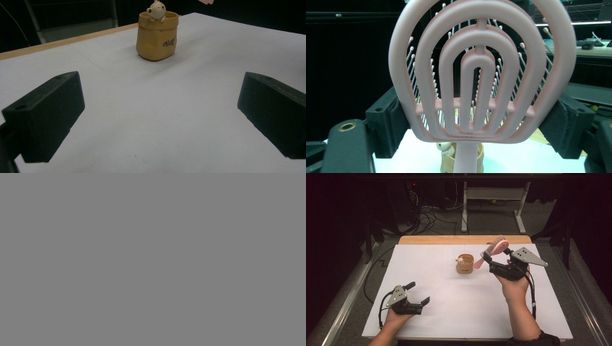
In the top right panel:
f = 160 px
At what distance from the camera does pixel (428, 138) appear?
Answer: approximately 91 mm
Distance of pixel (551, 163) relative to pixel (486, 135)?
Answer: approximately 329 mm
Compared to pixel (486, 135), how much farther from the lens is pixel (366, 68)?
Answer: approximately 1033 mm
